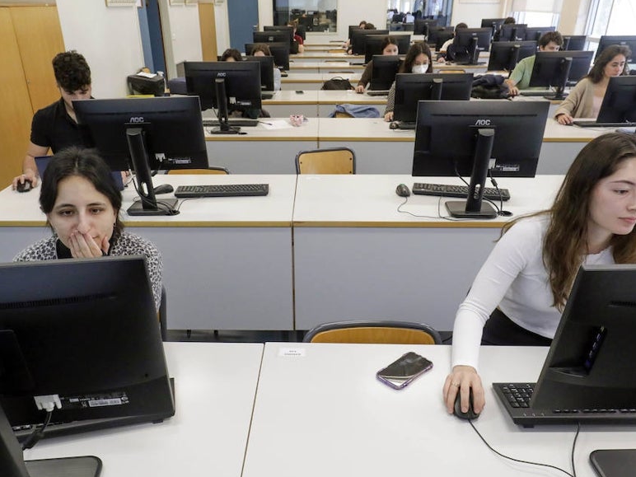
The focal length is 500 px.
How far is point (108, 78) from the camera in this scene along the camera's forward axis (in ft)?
18.0

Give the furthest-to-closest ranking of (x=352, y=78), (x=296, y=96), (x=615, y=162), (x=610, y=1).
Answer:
(x=610, y=1)
(x=352, y=78)
(x=296, y=96)
(x=615, y=162)

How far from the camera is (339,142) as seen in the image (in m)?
3.53

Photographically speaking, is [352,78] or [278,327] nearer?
[278,327]

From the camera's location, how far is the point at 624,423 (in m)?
1.15

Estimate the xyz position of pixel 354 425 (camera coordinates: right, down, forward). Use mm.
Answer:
(81, 425, 1114)

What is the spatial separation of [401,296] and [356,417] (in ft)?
4.25

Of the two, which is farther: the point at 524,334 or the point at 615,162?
the point at 524,334

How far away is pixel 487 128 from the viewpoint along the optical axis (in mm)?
2210

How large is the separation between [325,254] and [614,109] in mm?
2497

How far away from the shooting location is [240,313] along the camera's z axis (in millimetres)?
2425

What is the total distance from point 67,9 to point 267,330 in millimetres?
3808

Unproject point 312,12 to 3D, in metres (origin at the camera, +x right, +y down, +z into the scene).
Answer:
(-0.17, -5.32, 12.44)

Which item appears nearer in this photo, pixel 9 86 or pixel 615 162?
pixel 615 162

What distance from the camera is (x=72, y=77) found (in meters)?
2.60

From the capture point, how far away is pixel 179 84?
508cm

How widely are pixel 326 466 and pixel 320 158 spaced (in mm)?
2302

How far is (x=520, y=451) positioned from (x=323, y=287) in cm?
139

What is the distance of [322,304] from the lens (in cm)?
242

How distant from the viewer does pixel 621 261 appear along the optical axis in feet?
4.73

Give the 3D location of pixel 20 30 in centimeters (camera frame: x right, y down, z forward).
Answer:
(-240, -166, 402)

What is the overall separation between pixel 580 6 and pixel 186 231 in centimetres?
956

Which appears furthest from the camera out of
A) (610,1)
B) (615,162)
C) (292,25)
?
(292,25)
